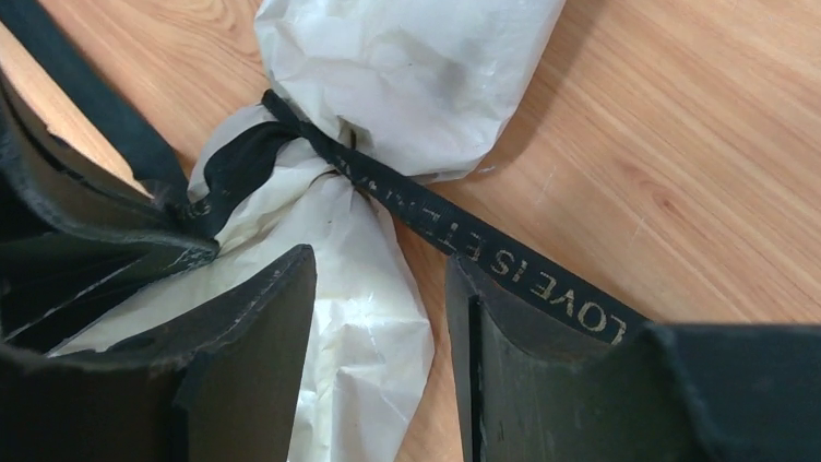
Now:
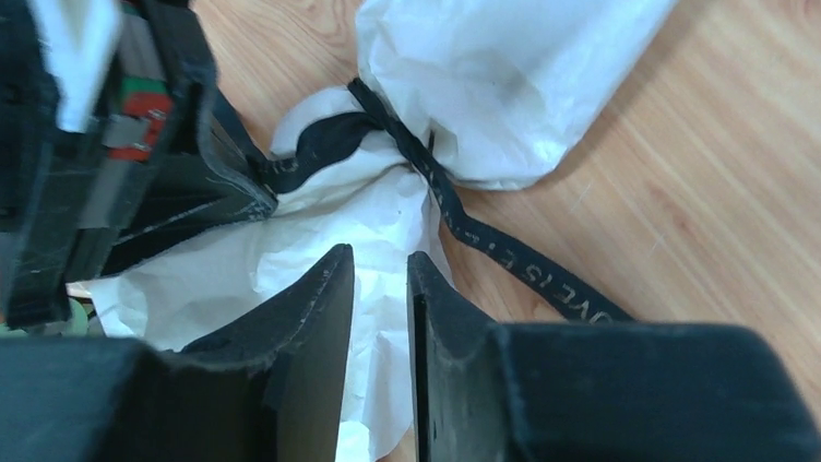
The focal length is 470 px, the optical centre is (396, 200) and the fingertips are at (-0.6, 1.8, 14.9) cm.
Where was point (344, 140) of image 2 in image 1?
[254, 163]
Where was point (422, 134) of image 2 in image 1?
[338, 135]
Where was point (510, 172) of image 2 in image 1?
[441, 160]
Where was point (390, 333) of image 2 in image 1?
[353, 368]
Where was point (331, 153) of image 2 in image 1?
[242, 183]
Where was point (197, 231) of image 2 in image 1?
[129, 292]
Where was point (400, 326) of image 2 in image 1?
[364, 358]
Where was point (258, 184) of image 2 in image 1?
[181, 232]
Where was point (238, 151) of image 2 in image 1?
[153, 202]
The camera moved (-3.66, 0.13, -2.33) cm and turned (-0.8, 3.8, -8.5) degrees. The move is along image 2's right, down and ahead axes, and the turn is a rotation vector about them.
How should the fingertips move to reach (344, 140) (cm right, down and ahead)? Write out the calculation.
Same point in image 1: (254, 163)
Lens distortion: small
Without the rotation = (254, 163) rotated by (0.8, -3.8, 8.5) degrees = (227, 132)
Parallax in x = 227 - 344 = -117 px
Pixels from centre = 227 - 396 = -169 px
Depth = (focal length * move right - pixels from centre * move ahead) / parallax = (470 * (-3.66) - (-169) * (-2.33)) / (-117) = (-1720.2 - 393.77) / (-117) = -2113.97 / (-117) = 18.1 cm
Right of the camera = (x - centre x) * depth / focal length = (344 - 396) * 18.1 / 470 = -2.0 cm
Down from the camera = (y - centre y) * depth / focal length = (140 - 200) * 18.1 / 470 = -2.3 cm
From the fingertips = (right, down, depth) - fingertips = (-2.0, -2.3, 18.1) - (-0.6, 1.8, 14.9) = (-1.4, -4.1, 3.2) cm
Would the fingertips close on that exact spot? no
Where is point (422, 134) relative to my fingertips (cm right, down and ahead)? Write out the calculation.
Same point in image 1: (338, 135)
Lens distortion: small
Without the rotation = (338, 135) rotated by (0.8, -3.8, 8.5) degrees = (317, 117)
Parallax in x = 317 - 422 = -105 px
Pixels from centre = 317 - 396 = -79 px
Depth = (focal length * move right - pixels from centre * move ahead) / parallax = (470 * (-3.66) - (-79) * (-2.33)) / (-105) = (-1720.2 - 184.07) / (-105) = -1904.27 / (-105) = 18.1 cm
Right of the camera = (x - centre x) * depth / focal length = (422 - 396) * 18.1 / 470 = 1.0 cm
Down from the camera = (y - centre y) * depth / focal length = (134 - 200) * 18.1 / 470 = -2.5 cm
From the fingertips = (right, down, depth) - fingertips = (1.0, -2.5, 18.1) - (-0.6, 1.8, 14.9) = (1.6, -4.3, 3.2) cm
Would the fingertips close on that exact spot? no
